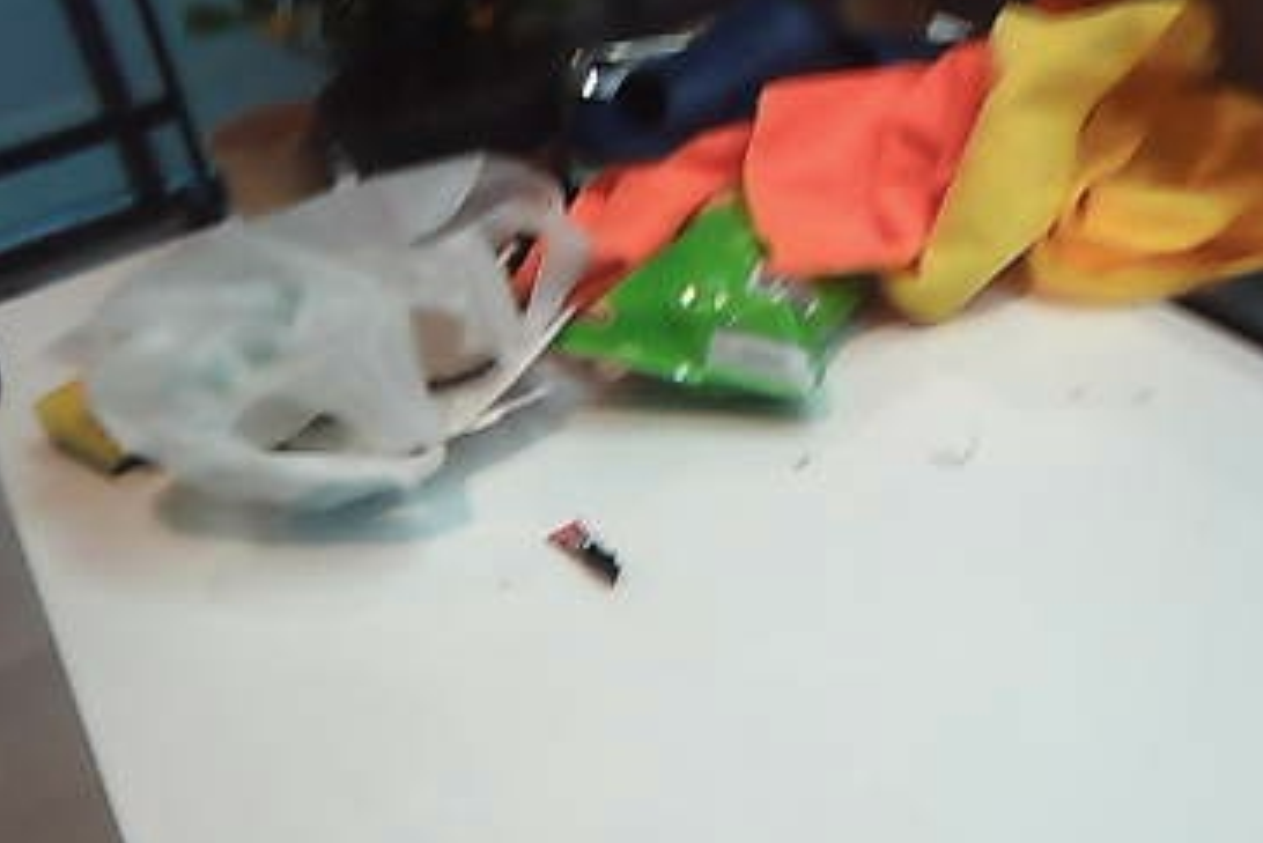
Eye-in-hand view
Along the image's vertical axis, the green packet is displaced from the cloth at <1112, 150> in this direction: down.
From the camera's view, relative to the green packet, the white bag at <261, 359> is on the left.
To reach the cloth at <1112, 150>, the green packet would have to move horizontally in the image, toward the right.
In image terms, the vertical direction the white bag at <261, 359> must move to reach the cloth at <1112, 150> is up.
